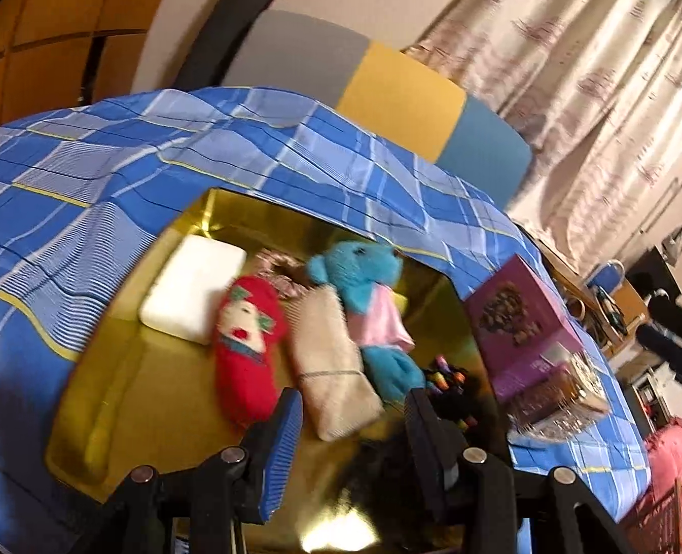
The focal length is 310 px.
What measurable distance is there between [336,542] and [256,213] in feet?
0.94

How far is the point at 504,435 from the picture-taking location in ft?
0.61

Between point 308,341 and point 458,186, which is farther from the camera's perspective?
point 458,186

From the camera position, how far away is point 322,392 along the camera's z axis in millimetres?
187

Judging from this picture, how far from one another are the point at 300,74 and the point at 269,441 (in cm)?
101.2

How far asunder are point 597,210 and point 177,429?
1.82 metres

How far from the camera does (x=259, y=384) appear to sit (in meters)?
0.17

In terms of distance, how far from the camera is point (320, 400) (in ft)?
0.60

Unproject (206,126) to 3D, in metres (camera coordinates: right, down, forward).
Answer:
(-0.252, -0.289, 0.503)

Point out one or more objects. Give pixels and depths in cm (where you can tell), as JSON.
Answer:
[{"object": "purple box", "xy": [522, 334], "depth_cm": 22.5}, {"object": "red sock roll", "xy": [246, 349], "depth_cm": 17.3}, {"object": "beige cloth roll", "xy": [334, 359], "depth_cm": 20.7}, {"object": "gold tray", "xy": [106, 364], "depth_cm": 13.8}, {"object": "blue plaid cloth", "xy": [81, 202]}]

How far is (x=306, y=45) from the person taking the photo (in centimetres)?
78.4

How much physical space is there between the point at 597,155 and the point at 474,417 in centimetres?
153.9

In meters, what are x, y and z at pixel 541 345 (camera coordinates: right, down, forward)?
(0.160, 0.051, 0.207)

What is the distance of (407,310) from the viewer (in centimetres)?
34.7

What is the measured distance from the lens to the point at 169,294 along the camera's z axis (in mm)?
202

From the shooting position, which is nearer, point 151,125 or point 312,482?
point 312,482

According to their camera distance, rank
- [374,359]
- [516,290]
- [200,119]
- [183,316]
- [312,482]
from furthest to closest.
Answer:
[200,119], [516,290], [374,359], [183,316], [312,482]

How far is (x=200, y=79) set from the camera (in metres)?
0.84
